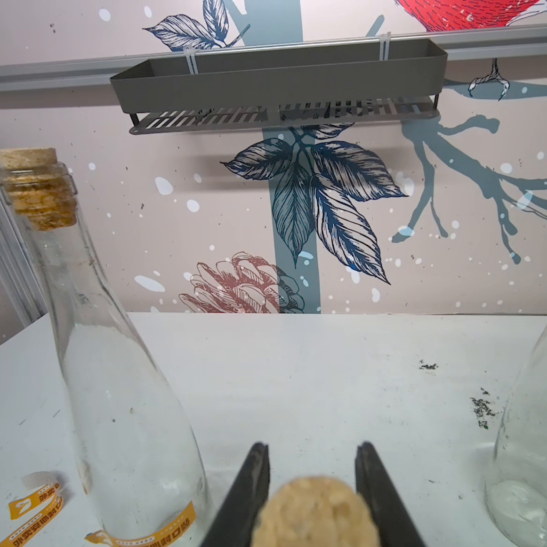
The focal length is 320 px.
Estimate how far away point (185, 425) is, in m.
0.240
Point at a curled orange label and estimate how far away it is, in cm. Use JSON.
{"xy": [150, 544], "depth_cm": 22.2}
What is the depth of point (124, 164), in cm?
58.6
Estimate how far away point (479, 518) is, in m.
0.308
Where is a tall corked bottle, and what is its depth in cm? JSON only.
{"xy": [134, 440], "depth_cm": 19.9}
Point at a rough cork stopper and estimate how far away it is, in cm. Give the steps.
Pixel: (316, 526)
Endpoints: (258, 521), (372, 521)
Apparent size = 372 - 258 = 114 px
Actual size ≈ 2.4 cm
Depth = focal length * actual size / apparent size = 320 * 2.4 / 114 = 6.7 cm
